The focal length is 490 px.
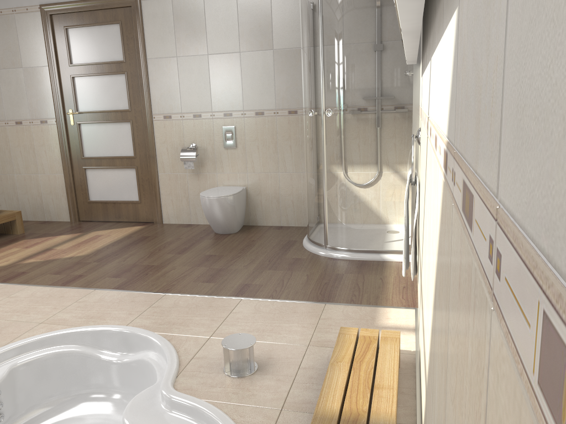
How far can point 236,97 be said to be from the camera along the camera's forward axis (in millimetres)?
4398

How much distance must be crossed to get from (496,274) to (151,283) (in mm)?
3141

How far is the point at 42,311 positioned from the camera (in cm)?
285

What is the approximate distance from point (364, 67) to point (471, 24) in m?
2.96

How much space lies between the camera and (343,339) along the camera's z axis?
207cm

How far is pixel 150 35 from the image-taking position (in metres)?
4.47

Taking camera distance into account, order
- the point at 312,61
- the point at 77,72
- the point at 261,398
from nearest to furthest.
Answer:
the point at 261,398, the point at 312,61, the point at 77,72

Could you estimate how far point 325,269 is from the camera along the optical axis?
3343mm

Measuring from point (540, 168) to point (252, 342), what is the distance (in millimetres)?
2006

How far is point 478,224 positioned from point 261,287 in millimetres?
2773

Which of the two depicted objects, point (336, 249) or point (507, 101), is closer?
point (507, 101)

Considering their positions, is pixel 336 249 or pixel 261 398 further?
pixel 336 249

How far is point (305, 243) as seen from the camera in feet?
12.7

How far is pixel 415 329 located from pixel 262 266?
1332 mm

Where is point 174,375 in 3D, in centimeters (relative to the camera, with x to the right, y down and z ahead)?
(-46, 70, 209)

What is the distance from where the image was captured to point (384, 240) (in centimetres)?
346

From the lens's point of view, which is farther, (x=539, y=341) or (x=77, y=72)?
(x=77, y=72)

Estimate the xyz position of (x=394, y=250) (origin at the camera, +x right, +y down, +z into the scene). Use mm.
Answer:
(787, 275, 3462)

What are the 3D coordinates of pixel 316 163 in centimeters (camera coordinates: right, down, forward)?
(25, -35, 358)

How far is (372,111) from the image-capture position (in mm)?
3289

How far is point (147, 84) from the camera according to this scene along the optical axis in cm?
456

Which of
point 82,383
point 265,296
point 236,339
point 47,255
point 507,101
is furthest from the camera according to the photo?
point 47,255

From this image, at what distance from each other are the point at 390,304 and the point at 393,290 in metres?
0.22
